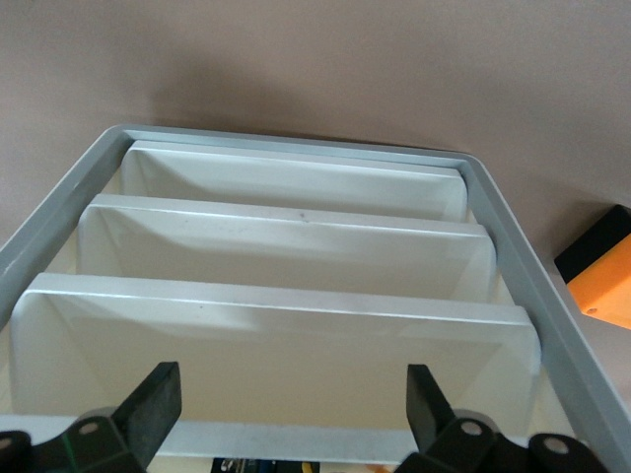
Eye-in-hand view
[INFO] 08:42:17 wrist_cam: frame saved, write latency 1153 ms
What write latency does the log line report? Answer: 1153 ms
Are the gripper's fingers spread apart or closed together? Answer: Spread apart
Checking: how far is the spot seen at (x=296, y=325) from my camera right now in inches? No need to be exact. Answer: 8 in
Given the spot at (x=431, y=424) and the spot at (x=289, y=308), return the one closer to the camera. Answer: the spot at (x=431, y=424)
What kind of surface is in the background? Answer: A plain, beige-brown surface
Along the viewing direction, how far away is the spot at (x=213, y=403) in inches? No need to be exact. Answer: 9 in
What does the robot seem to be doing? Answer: Reaching over a white rack or bin
